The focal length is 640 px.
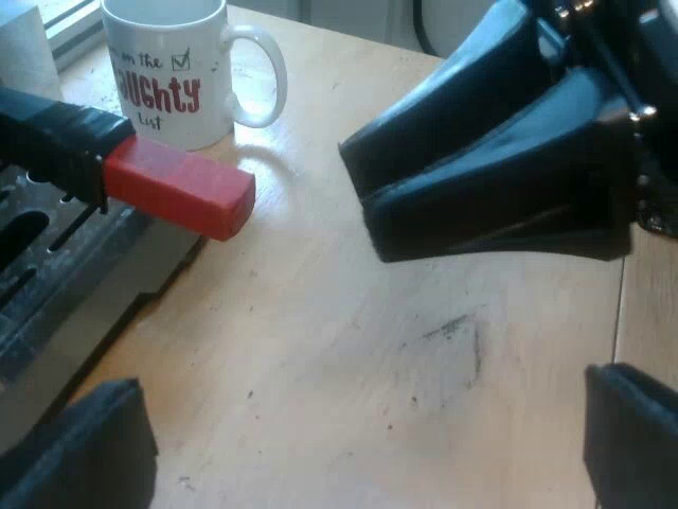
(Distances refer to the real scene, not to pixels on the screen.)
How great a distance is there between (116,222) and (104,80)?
0.812 ft

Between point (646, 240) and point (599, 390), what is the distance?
1.199ft

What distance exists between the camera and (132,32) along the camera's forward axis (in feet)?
1.320

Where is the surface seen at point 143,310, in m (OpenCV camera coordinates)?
(-0.115, 0.022, 0.363)

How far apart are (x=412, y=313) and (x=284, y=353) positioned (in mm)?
80

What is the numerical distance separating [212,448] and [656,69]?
24.4cm

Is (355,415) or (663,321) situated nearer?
(355,415)

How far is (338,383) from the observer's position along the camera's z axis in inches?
13.38

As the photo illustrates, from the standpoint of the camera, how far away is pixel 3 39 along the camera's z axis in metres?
0.413

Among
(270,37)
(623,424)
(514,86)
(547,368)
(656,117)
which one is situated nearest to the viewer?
(623,424)

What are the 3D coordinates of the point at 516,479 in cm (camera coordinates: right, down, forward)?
(8.1, 10.0, 31.0)

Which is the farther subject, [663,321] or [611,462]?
[663,321]

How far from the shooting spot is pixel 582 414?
0.339 metres

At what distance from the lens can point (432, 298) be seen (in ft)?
1.270

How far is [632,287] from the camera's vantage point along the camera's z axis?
40.6 cm

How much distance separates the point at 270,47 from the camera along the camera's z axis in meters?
0.432

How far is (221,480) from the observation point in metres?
0.298
